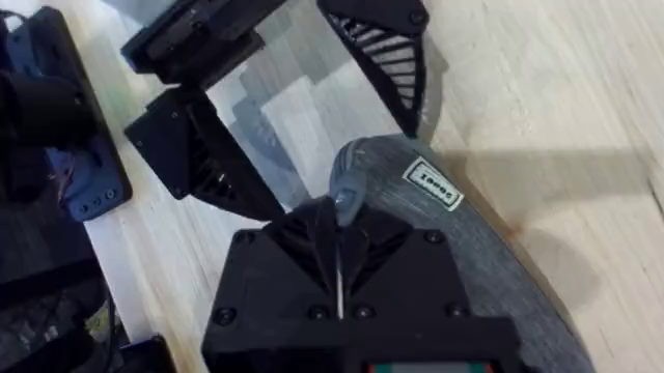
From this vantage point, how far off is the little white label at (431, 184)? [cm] 22.4 centimeters
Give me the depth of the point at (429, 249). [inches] 6.2 inches
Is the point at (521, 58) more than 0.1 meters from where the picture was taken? yes
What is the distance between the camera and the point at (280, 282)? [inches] 5.5 inches
